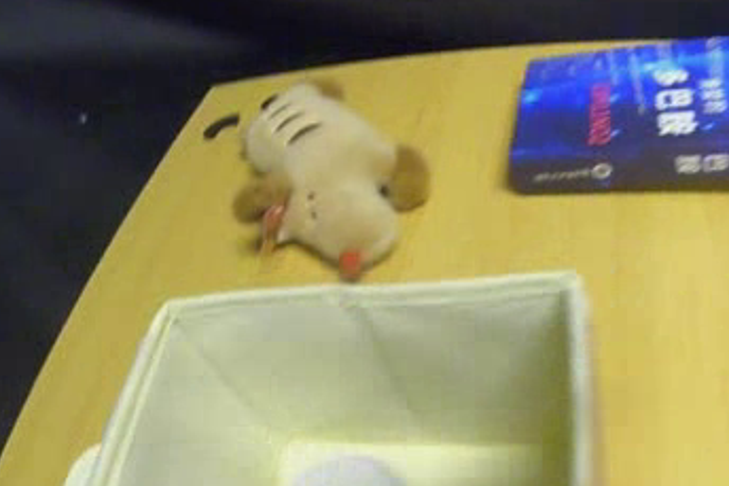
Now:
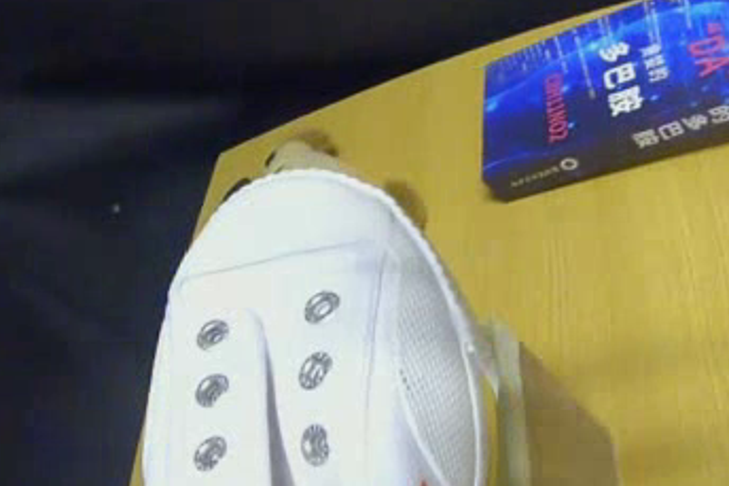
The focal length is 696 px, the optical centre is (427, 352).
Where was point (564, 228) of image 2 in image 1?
[580, 233]
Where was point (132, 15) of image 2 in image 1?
out of view
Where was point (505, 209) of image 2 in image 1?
[519, 201]
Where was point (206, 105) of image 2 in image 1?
[222, 34]
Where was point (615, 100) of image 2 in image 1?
[665, 120]
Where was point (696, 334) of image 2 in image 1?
[697, 364]
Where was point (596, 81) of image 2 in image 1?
[647, 99]
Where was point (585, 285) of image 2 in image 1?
[589, 293]
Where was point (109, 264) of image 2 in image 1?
[57, 176]
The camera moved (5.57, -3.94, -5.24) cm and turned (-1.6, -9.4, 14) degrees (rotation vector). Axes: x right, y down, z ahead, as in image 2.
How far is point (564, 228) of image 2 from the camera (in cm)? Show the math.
In image 1: (580, 233)
Lens distortion: too large to triangulate
Depth ≈ 54.2 cm
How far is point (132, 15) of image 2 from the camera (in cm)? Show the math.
In image 1: out of view, so can't triangulate
Depth ≈ 72.3 cm
